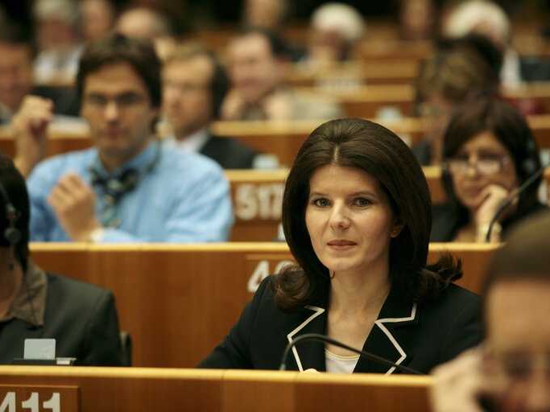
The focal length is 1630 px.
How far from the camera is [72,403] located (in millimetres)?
3348

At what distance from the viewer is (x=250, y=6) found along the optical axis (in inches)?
663

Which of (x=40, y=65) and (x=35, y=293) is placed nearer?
(x=35, y=293)

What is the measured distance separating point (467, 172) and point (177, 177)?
1.27 m

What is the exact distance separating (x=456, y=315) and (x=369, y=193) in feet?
1.21

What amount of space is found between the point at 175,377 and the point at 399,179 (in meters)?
0.93

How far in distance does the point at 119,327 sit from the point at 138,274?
0.28 m

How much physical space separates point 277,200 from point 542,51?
7954 mm

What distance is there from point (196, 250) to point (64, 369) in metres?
1.85

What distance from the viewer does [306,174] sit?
162 inches

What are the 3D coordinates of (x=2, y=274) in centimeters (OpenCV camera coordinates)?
(-75, 19, 451)

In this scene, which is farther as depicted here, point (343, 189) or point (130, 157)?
point (130, 157)

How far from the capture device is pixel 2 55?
33.9ft

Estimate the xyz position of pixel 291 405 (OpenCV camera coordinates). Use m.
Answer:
(0.03, 0.38, 3.10)

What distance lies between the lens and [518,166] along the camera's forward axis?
19.5ft

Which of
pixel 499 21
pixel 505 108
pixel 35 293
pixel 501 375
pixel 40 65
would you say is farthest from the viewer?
pixel 40 65

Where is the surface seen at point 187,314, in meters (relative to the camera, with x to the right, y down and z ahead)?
(-0.29, 0.35, 5.30)

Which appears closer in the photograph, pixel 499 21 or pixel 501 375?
pixel 501 375

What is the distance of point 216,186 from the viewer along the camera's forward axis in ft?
21.5

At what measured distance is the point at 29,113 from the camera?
6.91 m

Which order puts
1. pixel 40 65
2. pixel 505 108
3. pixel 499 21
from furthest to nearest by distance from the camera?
pixel 40 65 > pixel 499 21 > pixel 505 108

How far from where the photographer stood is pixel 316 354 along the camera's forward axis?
3.92m

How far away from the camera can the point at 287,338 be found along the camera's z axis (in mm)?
4051
